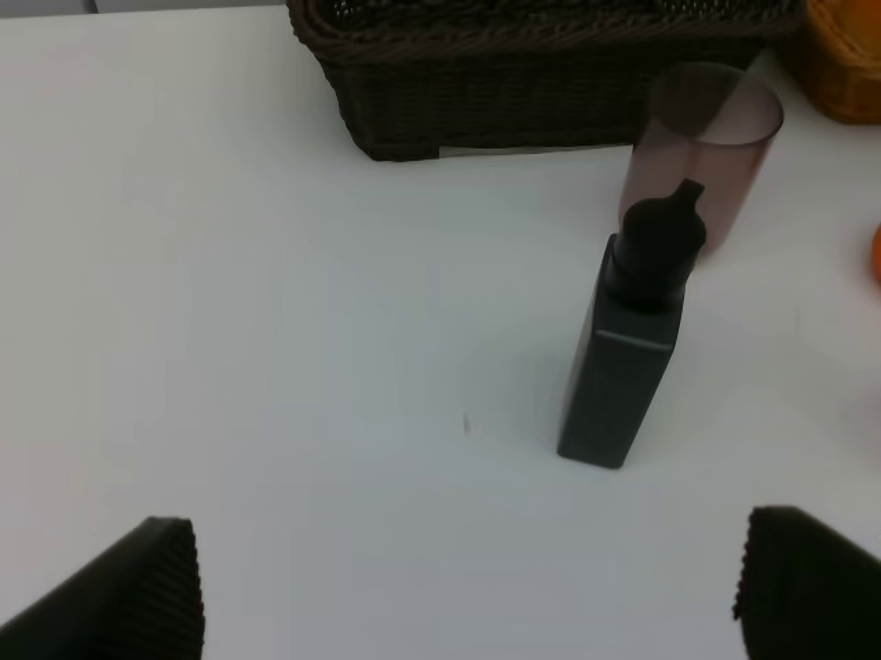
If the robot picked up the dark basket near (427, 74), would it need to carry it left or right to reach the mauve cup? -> Right
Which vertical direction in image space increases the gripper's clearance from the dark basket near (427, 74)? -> Down
